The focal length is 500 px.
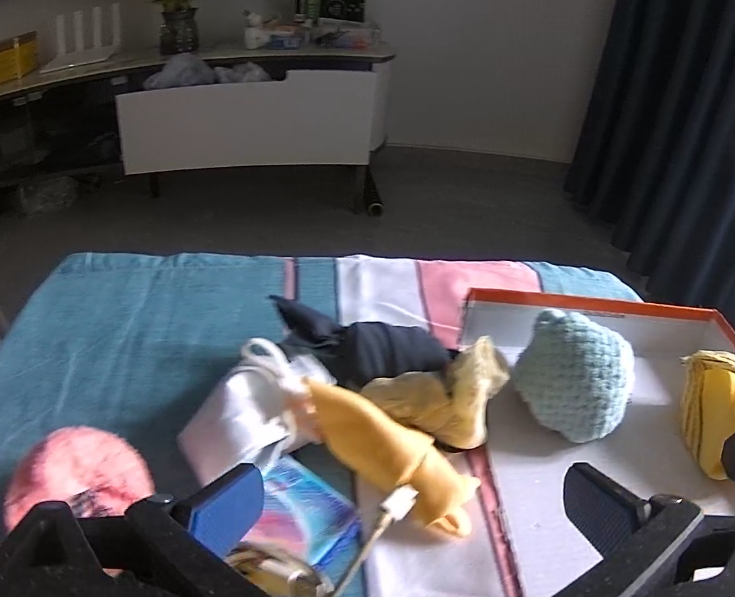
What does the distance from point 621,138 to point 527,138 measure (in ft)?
1.259

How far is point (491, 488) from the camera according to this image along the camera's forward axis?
256 millimetres

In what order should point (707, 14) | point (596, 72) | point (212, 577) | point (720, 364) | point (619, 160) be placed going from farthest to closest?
point (596, 72)
point (619, 160)
point (707, 14)
point (720, 364)
point (212, 577)

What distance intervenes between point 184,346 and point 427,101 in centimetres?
136.5

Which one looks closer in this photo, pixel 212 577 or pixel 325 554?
pixel 212 577

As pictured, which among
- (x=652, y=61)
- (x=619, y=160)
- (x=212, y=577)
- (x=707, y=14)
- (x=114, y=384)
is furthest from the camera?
(x=619, y=160)

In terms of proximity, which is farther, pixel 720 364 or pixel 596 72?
pixel 596 72

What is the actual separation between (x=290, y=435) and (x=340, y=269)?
0.193 meters

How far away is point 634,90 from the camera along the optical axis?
1.182 m

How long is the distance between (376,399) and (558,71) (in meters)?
1.541

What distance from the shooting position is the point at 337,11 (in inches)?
49.03

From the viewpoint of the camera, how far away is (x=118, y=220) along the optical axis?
1.267 m

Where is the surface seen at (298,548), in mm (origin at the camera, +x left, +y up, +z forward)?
(33, -111, 205)

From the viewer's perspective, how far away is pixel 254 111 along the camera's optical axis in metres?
1.051

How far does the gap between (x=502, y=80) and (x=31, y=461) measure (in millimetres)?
1599

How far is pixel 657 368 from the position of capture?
0.348m

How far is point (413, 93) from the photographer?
1480 mm

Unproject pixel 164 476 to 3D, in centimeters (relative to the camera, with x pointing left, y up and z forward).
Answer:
(11.8, -9.7, 25.6)

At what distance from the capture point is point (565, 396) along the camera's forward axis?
0.870 ft

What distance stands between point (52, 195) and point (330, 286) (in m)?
1.316

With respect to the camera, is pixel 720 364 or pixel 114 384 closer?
pixel 720 364

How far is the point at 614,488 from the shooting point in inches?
3.90

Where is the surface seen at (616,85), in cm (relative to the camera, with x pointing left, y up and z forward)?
(-71.0, 65.3, 125.3)
